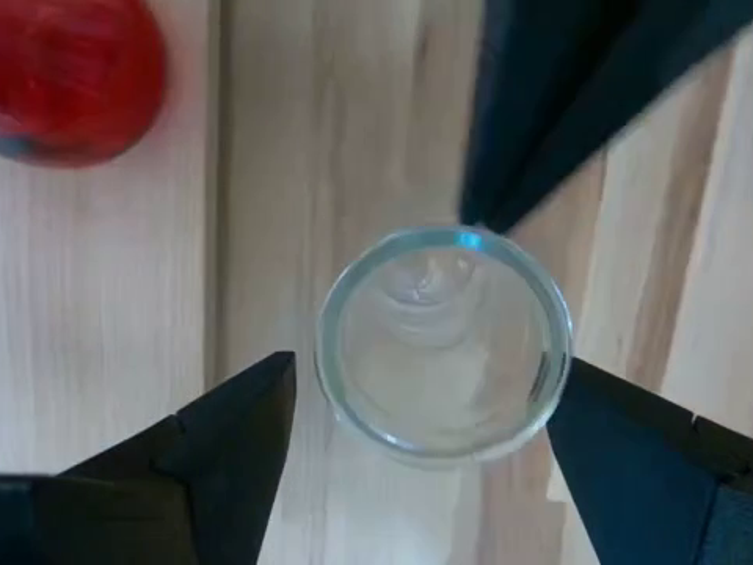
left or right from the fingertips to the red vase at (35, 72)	left
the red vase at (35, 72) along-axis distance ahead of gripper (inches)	1.6
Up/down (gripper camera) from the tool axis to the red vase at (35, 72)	up
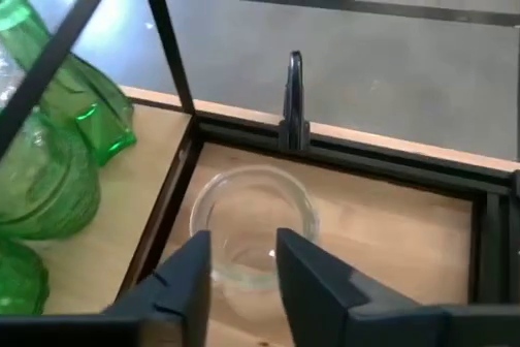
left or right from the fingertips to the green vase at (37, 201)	left
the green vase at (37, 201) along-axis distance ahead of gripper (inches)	2.9
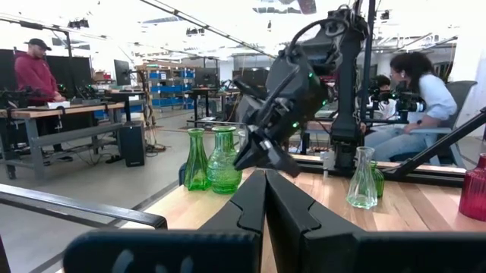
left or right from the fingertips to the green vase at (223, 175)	left
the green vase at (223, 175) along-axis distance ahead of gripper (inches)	13.8
